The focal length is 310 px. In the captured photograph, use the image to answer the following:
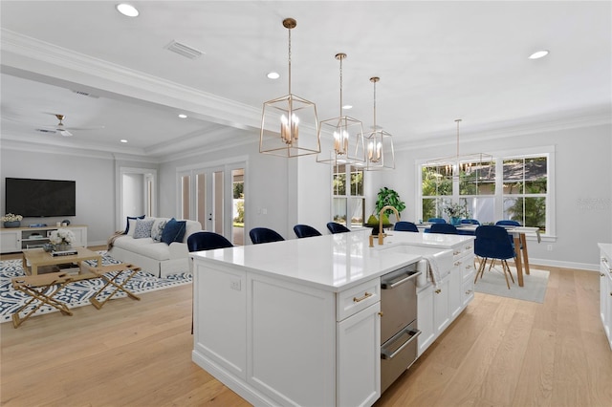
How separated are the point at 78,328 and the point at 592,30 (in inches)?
216

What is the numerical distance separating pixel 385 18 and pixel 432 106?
267cm

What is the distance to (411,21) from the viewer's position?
2547 millimetres

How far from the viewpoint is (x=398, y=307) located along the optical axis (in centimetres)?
196

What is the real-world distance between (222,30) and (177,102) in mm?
1618

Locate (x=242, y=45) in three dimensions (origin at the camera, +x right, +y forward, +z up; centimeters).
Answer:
(-61, 292, 151)

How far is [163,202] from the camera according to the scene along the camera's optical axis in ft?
30.3

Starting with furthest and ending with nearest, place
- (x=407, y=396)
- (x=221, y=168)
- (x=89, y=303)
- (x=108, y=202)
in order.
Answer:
1. (x=108, y=202)
2. (x=221, y=168)
3. (x=89, y=303)
4. (x=407, y=396)

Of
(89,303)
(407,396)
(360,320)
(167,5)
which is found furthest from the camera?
(89,303)

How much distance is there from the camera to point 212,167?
7449mm

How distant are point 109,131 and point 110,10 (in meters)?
4.97

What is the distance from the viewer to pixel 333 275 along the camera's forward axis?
5.30 feet

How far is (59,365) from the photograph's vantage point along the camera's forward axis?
2326 millimetres

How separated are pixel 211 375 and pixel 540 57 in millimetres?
4284

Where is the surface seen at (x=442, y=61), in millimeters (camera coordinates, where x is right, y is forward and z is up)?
(1458, 3277, 1519)

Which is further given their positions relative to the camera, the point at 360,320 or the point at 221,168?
the point at 221,168

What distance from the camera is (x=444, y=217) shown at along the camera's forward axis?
7223 millimetres

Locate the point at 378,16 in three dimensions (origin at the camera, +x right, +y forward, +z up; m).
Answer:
(0.58, 2.47, 1.51)

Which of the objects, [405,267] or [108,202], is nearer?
[405,267]

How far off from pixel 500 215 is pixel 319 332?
6281 millimetres

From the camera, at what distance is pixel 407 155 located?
7594mm

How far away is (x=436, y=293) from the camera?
250cm
